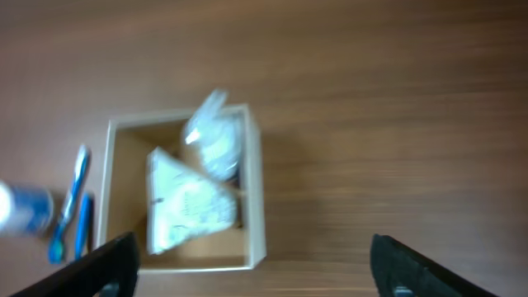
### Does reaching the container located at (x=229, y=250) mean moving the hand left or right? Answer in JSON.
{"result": "left"}

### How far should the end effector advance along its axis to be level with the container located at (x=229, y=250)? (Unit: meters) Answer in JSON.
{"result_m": 0.220}

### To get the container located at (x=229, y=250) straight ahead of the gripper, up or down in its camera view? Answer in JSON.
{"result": "down"}

